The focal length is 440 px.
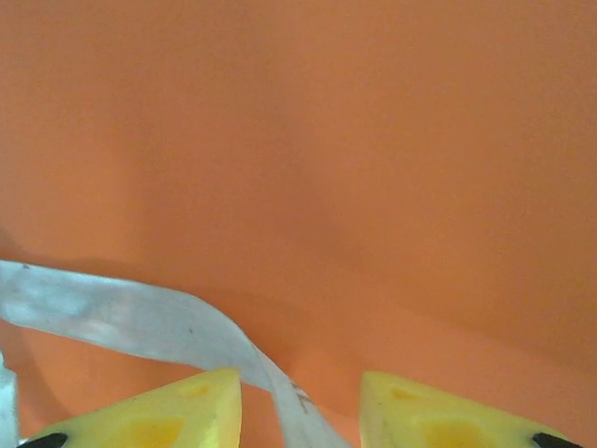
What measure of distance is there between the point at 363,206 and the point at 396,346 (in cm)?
4.1

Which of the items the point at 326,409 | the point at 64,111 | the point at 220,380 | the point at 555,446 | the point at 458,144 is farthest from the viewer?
the point at 64,111

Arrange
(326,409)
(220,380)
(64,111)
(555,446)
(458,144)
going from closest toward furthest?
(555,446), (220,380), (458,144), (326,409), (64,111)

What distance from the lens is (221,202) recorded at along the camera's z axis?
140 mm

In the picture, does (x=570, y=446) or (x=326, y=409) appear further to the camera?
(x=326, y=409)

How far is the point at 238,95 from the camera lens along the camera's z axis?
13.5 centimetres

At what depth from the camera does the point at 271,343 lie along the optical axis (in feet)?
0.453

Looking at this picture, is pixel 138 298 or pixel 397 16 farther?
pixel 138 298

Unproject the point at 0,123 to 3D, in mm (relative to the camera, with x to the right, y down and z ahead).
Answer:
(-114, -38, 165)

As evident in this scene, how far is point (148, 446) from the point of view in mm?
71

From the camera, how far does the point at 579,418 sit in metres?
0.108

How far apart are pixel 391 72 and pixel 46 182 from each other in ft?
0.427

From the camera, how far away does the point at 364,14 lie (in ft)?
0.381

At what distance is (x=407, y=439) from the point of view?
0.063m

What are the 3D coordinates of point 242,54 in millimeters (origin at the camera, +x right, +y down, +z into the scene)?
(-17, -52, 133)

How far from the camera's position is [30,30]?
153mm

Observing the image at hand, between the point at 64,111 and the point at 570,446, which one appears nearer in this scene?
the point at 570,446

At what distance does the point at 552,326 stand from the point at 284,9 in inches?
4.39

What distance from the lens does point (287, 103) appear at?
12.9 cm

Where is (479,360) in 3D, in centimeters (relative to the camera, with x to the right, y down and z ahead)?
(4.9, 3.7, 11.6)

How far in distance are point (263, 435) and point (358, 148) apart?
0.312ft

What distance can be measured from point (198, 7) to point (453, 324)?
0.122 metres

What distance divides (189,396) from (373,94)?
0.286 feet
